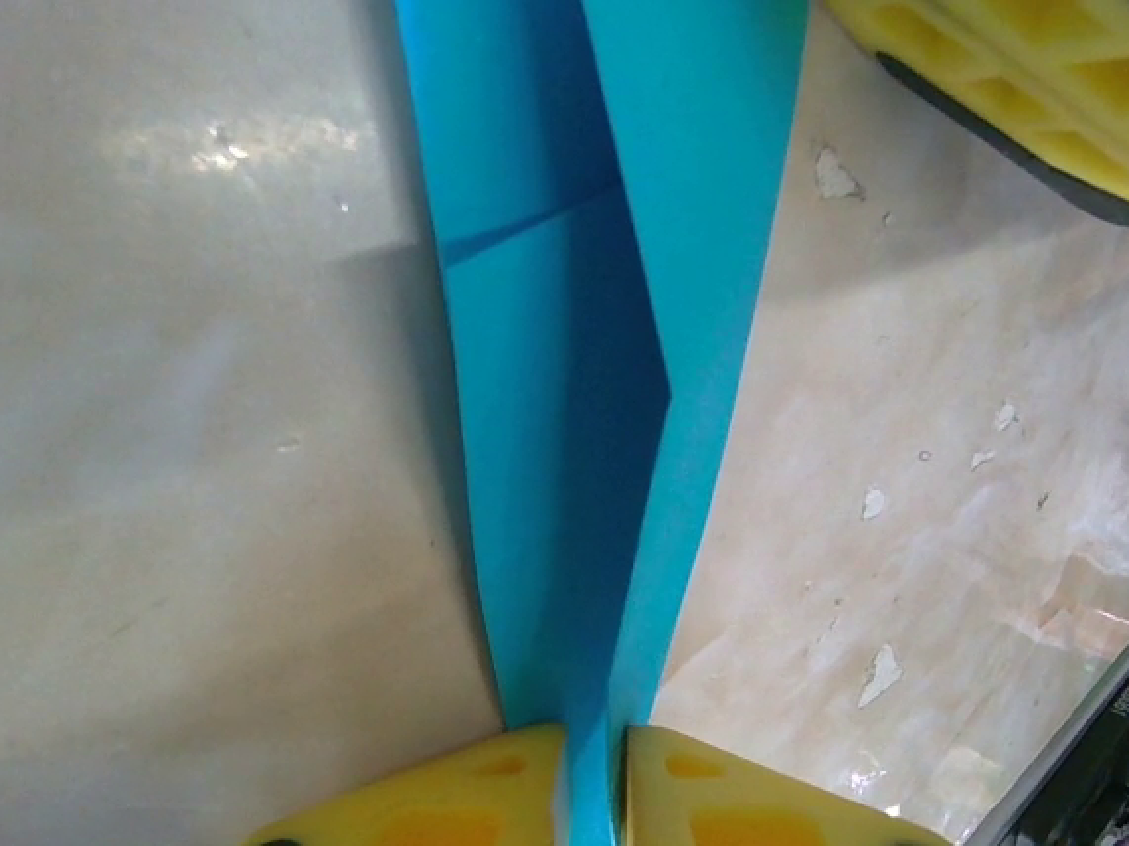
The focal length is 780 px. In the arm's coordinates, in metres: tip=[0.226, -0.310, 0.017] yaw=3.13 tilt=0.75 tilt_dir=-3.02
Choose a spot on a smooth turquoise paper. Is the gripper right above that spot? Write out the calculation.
Smooth turquoise paper: pixel (604, 137)
Spot straight below the gripper: (594, 764)
Offset right in the image ~ -0.001 m
Offset up in the image ~ 0.070 m
Image right, in the arm's axes = (cos(yaw), sin(yaw)) = (cos(3.13), sin(3.13)) = (-1.000, 0.012)
Image up, in the arm's axes = (-sin(yaw), cos(yaw)) = (-0.012, -1.000)
Move = offset right * image right + offset up * image up = -0.001 * (-1.000, 0.012) + 0.070 * (-0.012, -1.000) = (0.000, -0.070) m
Goal = tip + move = (0.226, -0.310) + (0.000, -0.070) = (0.226, -0.380) m
Distance to move = sqrt(0.000**2 + (-0.070)**2) = 0.070 m
Lined up (within 0.02 m)? 0.070 >= 0.02, so no
